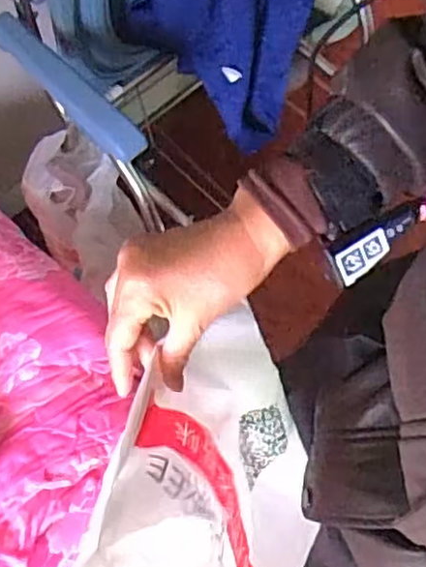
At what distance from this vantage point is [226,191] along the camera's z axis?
159.2cm

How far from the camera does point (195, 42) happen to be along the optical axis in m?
1.112

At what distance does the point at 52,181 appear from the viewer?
102.1cm

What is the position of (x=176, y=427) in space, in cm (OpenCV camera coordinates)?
(-2.5, 9.7, 44.2)

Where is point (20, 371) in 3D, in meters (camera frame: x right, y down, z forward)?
(-0.244, 0.111, 0.818)

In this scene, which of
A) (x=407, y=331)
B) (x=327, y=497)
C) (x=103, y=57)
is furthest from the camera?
(x=103, y=57)

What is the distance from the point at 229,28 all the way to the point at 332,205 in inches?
30.30

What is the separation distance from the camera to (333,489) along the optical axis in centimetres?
43.4

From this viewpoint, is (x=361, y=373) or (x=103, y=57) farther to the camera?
(x=103, y=57)

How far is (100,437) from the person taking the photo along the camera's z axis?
801 mm

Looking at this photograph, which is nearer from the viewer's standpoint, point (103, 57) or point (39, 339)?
point (39, 339)

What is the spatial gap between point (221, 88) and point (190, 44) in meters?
0.098

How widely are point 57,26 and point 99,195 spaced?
260 millimetres

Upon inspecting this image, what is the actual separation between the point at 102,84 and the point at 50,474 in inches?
26.64

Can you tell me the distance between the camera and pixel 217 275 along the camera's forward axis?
1.362 feet

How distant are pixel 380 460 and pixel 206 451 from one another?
11.2 cm

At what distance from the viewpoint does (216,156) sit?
1.557 m

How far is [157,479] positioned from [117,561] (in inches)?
2.47

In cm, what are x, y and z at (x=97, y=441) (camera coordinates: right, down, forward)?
(-14.3, 19.4, 79.7)

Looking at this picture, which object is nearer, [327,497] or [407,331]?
[407,331]

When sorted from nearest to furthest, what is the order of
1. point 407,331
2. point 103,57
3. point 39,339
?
point 407,331, point 39,339, point 103,57

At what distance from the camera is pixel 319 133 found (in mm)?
417

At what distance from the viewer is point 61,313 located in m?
0.859
